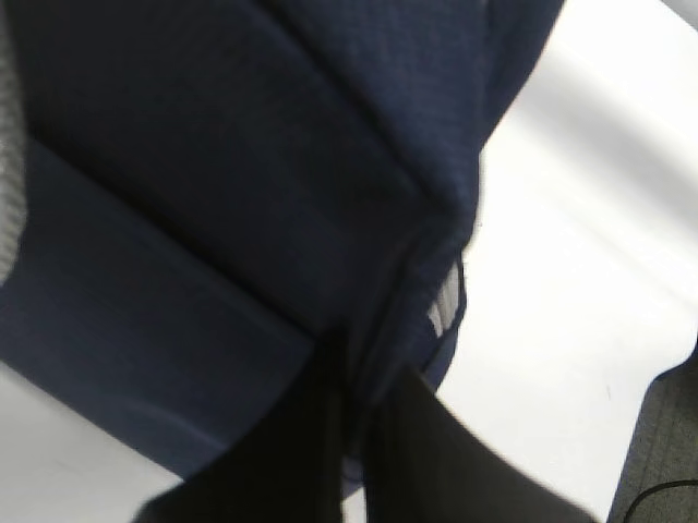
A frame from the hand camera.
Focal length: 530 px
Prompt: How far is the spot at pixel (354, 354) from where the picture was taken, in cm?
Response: 10.6 cm from the camera.

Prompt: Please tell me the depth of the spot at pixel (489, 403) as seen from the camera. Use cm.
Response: About 28.2 cm.

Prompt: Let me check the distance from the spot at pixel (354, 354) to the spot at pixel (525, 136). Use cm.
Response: It's about 31.7 cm.

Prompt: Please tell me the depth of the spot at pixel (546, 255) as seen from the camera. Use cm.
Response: I'd estimate 34.0 cm.

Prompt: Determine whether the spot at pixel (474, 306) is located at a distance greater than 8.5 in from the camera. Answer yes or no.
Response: yes

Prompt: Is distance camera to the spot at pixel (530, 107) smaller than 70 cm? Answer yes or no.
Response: yes

